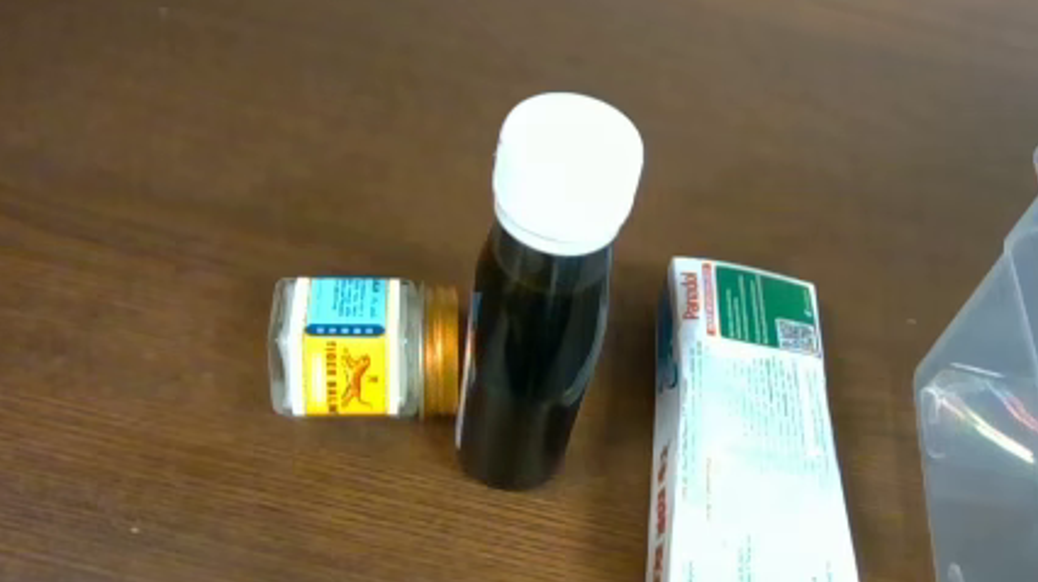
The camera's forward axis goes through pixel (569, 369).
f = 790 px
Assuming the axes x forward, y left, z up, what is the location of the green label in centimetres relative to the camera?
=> (25.6, -6.5, 1.7)
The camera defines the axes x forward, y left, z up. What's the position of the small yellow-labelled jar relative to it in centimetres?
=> (21.2, 5.5, 1.1)
